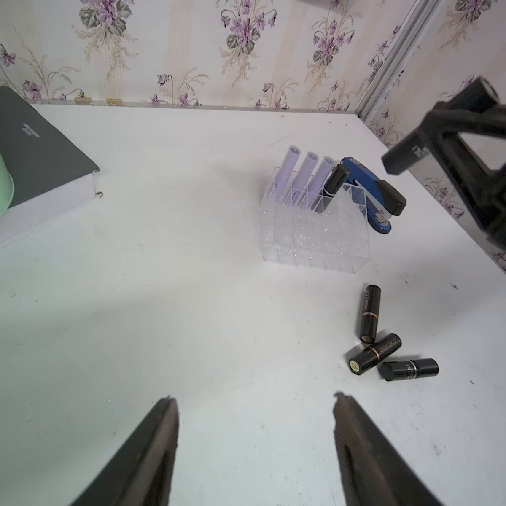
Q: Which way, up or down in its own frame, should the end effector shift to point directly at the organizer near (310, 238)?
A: Down.
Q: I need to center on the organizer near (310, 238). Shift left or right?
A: Right.
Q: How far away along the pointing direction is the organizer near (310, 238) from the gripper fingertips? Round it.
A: 0.33m.
